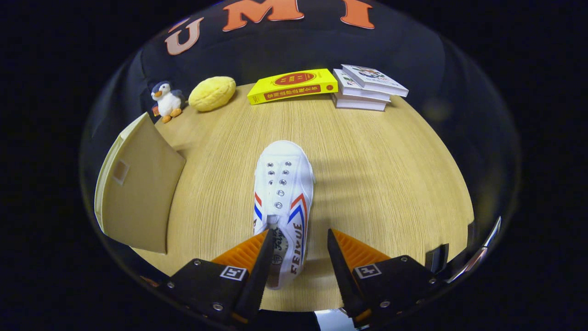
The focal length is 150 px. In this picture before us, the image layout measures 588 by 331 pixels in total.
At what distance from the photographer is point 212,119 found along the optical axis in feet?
1.212

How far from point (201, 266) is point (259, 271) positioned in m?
0.041

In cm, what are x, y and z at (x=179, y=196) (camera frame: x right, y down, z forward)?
(-24.1, 5.7, 23.1)

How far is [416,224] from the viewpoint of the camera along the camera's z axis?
0.180m

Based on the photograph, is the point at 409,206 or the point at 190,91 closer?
the point at 409,206

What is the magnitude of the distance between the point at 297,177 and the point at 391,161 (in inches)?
7.62

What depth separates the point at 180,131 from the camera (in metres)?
0.356

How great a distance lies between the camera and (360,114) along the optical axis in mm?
339

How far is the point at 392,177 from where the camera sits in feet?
0.770

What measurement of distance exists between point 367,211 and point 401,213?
65 millimetres

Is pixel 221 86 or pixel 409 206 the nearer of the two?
pixel 409 206

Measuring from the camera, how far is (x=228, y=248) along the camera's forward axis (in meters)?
0.180

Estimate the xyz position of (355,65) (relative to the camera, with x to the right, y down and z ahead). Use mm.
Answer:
(239, -519, 450)

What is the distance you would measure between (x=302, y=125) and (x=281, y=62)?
17.64 inches

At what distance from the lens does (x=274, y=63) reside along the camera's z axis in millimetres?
475

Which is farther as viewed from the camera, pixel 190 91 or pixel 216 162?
pixel 190 91

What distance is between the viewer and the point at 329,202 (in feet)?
0.714
